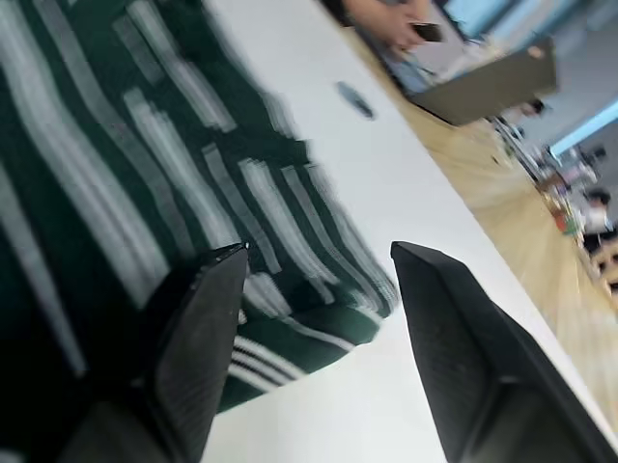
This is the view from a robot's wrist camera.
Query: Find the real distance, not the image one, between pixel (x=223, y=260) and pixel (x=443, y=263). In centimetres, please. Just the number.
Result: 5.7
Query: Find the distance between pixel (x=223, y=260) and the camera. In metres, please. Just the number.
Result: 0.081
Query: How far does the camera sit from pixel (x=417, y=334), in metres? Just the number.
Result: 0.083
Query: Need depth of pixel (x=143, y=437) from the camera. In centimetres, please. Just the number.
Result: 5.7
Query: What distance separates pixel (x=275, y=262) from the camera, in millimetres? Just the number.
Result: 136
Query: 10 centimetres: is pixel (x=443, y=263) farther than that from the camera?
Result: no
